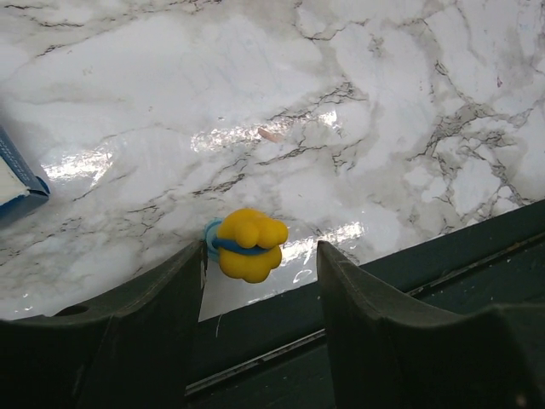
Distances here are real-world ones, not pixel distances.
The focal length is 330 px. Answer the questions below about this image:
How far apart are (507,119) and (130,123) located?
11.66 inches

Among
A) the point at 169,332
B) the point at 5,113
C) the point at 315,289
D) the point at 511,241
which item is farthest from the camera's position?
the point at 511,241

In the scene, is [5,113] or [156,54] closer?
[5,113]

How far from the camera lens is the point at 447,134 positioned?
0.827 ft

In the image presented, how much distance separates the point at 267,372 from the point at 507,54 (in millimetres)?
320

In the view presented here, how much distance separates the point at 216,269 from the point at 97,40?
12.8 cm

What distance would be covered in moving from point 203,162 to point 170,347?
0.337ft

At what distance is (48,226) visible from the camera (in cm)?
15.0

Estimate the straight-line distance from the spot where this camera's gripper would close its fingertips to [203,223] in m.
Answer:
0.044

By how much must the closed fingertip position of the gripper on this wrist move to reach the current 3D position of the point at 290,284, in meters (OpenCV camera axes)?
(0.016, 0.026, 0.048)

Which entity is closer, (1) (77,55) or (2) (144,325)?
(2) (144,325)

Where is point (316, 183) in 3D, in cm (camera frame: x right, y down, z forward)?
(2.6, -1.5, 20.5)

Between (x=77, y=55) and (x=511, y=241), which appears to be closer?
(x=77, y=55)

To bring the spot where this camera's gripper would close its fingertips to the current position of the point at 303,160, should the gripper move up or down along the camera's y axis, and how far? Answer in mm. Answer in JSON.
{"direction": "up", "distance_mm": 48}

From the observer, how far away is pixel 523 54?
0.293m

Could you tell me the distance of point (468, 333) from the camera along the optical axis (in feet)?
0.129

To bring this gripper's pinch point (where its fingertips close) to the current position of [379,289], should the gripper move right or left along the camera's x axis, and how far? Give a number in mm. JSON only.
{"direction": "right", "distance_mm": 35}

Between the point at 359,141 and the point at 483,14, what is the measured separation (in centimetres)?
17.3

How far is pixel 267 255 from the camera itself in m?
0.140

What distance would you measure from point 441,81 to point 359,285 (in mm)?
223

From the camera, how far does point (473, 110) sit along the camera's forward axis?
0.265 m

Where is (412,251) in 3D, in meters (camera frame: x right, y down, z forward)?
(0.098, 0.031, 0.237)

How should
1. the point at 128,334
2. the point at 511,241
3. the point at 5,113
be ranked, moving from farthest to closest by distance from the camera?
the point at 511,241 → the point at 5,113 → the point at 128,334

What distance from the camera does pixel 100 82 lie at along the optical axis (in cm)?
16.0

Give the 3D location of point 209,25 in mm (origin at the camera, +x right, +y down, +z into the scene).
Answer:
(-36, -101, 182)

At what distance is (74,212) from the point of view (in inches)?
6.06

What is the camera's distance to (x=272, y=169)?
194 mm
